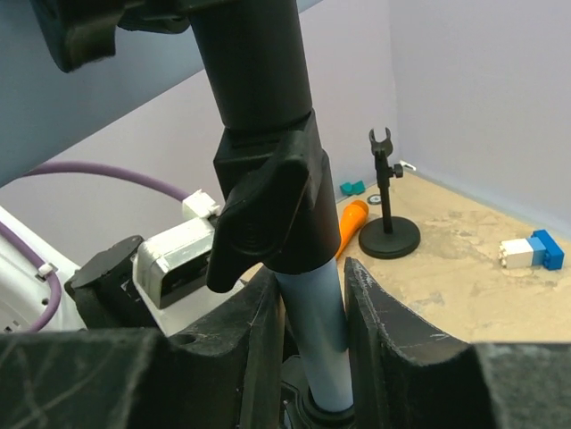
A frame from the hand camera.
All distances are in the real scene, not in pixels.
direct distance the point at (492, 175)–the point at (53, 315): 29 in
est. distance the point at (124, 194) to the point at (324, 43): 19 in
the point at (324, 43) range from camera: 30 in
the point at (361, 26) → the point at (35, 264) length: 29 in
